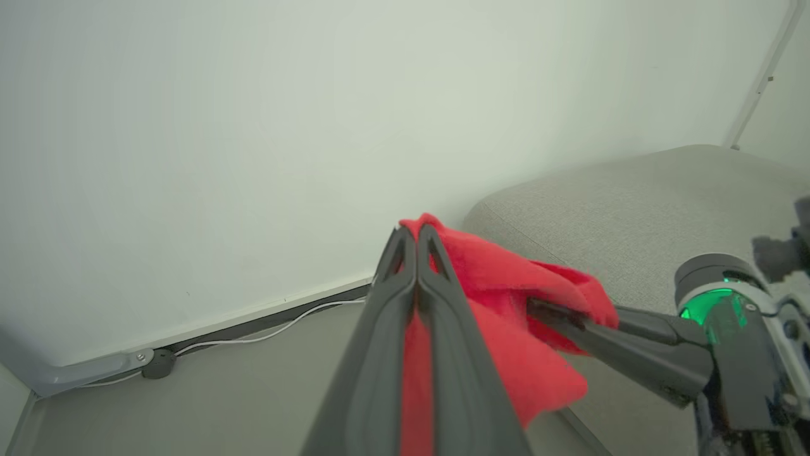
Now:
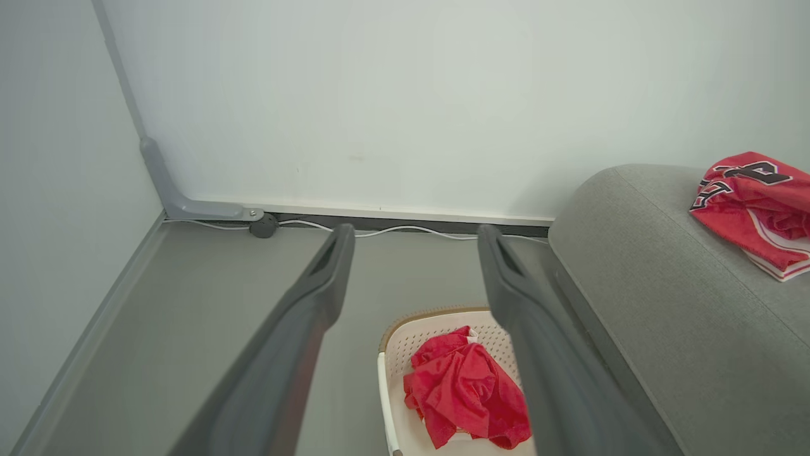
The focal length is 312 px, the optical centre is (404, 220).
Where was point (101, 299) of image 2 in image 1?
out of view
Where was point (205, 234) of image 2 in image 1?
[92, 396]
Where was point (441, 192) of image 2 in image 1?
[341, 263]
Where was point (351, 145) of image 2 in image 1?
[229, 254]
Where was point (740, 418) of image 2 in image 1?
[638, 414]
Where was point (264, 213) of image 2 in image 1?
[155, 351]
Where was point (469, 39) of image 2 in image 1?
[313, 128]
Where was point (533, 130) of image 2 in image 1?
[406, 184]
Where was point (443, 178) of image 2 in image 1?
[338, 251]
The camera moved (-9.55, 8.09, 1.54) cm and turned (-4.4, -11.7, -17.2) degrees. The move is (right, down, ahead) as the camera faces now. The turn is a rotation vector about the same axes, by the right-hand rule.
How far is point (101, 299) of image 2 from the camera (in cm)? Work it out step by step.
Same point in image 1: out of view, so can't triangulate
Depth by eye ≈ 42.1 cm
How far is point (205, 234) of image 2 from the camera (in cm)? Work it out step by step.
Same point in image 1: (92, 396)
Lens distortion: too large to triangulate
Depth by eye ≈ 63.0 cm
